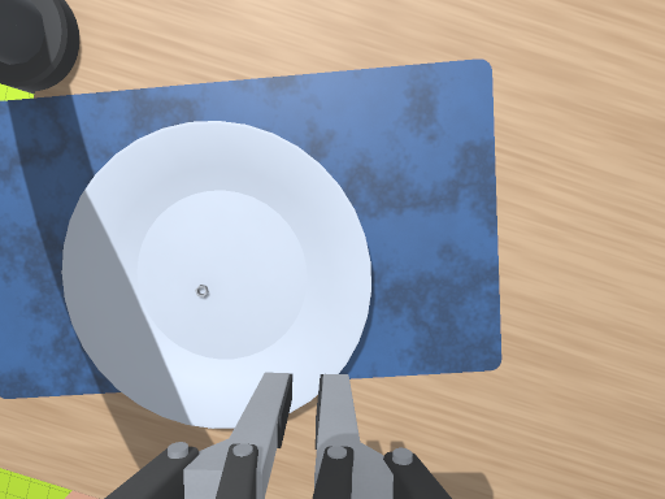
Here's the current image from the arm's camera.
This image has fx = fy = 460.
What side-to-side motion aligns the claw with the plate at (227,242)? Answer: 3.4 inches to the left
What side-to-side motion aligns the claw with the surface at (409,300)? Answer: 2.9 inches to the right
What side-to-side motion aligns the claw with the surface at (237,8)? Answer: 2.9 inches to the left
